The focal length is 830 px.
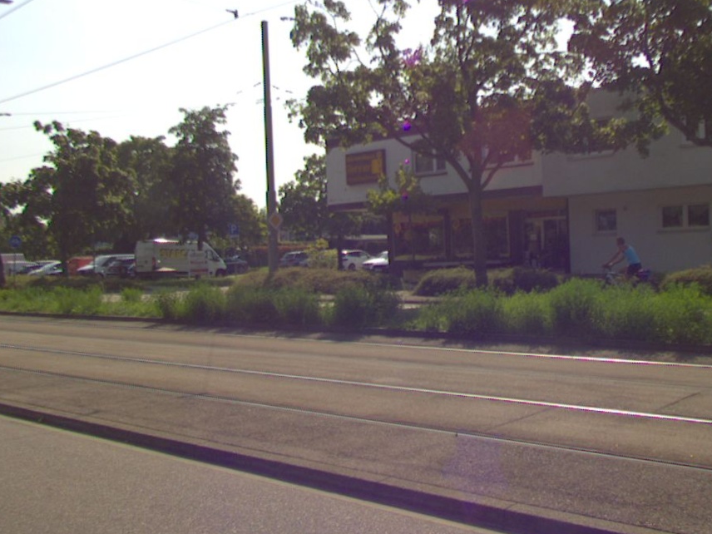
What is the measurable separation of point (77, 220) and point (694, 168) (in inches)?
1248

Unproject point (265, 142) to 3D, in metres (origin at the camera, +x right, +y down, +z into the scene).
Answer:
(-3.52, -4.77, 32.83)

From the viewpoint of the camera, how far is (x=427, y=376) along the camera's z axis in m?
9.90

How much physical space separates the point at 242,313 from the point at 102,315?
561 centimetres

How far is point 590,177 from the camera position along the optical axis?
30396 millimetres

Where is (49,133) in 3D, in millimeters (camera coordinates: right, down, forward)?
(-17077, -7261, 47261)

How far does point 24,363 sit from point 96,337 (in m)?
4.32

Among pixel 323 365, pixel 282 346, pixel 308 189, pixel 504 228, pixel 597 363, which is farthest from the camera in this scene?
pixel 308 189

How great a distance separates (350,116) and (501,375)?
1775 centimetres

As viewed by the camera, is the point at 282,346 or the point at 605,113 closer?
the point at 282,346

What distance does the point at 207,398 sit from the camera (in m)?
9.18

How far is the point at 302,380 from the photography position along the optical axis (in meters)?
10.1

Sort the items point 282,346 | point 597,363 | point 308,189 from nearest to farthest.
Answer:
point 597,363
point 282,346
point 308,189

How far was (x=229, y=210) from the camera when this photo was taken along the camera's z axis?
4731 cm

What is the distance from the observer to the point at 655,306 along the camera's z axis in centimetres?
1151

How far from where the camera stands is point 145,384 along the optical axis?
10.4 m

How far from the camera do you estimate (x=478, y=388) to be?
884 centimetres

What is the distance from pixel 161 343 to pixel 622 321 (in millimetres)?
8320

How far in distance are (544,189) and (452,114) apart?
8.85 m

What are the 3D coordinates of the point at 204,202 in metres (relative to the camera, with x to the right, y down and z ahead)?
(-8.44, -3.50, 46.90)

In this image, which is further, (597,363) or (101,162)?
(101,162)

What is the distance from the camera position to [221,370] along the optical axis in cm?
1140

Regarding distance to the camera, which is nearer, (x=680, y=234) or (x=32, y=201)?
(x=680, y=234)
